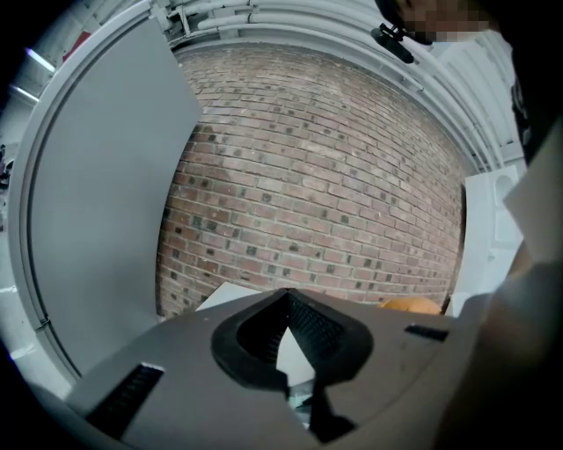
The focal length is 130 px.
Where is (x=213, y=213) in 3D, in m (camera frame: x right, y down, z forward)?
(-0.303, -0.050, 0.529)

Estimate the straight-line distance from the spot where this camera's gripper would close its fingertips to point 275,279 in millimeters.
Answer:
474

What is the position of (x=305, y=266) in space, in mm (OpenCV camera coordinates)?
(94, 181, 552)

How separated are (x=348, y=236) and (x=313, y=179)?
0.988 ft

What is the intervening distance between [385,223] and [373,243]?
12.8 centimetres

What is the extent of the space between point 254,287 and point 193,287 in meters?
0.30

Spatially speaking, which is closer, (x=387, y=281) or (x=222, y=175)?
(x=222, y=175)

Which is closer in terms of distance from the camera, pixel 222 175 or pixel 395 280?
pixel 222 175

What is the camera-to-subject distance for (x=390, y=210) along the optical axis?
580 millimetres

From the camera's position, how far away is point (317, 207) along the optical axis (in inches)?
21.90

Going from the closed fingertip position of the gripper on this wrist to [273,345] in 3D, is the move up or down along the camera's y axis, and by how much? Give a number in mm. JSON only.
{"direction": "down", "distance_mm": 31}

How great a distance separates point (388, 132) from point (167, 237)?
1349mm

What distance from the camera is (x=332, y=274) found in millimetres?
560

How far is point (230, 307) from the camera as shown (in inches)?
2.85

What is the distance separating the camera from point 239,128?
53.7cm

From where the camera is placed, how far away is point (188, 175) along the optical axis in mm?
521

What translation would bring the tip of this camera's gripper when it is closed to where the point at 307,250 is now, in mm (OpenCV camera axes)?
(92, 55, 443)

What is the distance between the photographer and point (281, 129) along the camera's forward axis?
0.55 metres

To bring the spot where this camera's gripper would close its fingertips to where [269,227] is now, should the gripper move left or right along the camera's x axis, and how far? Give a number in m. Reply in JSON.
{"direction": "left", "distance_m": 0.067}

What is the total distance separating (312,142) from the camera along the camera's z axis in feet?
1.83

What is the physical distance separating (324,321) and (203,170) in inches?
26.66

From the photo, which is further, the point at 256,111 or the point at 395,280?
the point at 395,280

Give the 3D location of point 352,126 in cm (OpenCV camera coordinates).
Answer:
(36.8, -53.3, 57.1)

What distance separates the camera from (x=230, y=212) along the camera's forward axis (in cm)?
53.4

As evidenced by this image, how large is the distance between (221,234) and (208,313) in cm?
51.9
